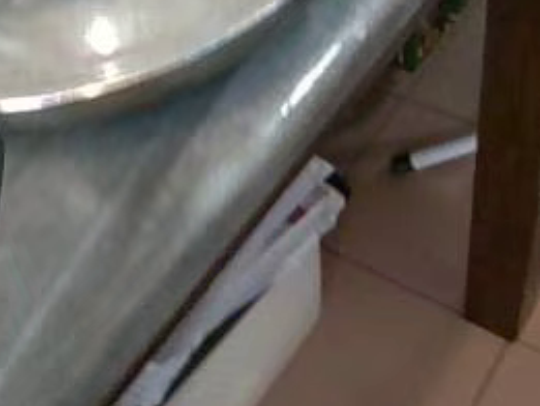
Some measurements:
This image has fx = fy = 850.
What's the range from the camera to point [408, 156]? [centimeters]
About 111.2 centimeters
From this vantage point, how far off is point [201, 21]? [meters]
About 0.248 meters
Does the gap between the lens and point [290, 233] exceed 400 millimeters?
Yes
